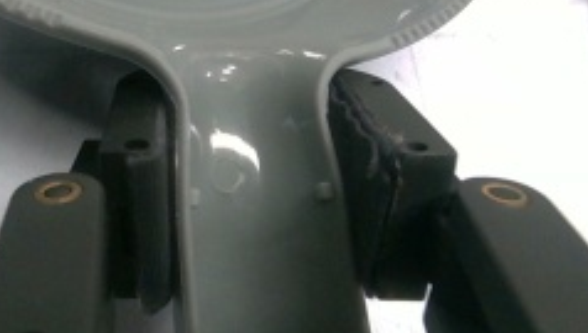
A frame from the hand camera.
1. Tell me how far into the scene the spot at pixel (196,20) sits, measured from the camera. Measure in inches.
approximately 4.3 in
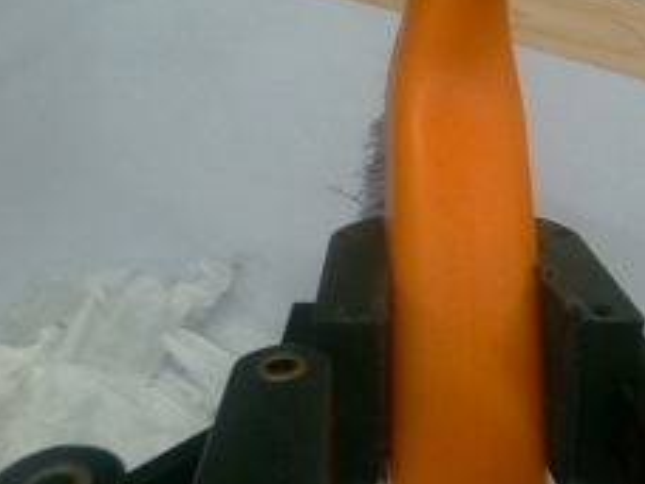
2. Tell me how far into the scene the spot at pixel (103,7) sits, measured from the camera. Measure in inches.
approximately 15.2 in
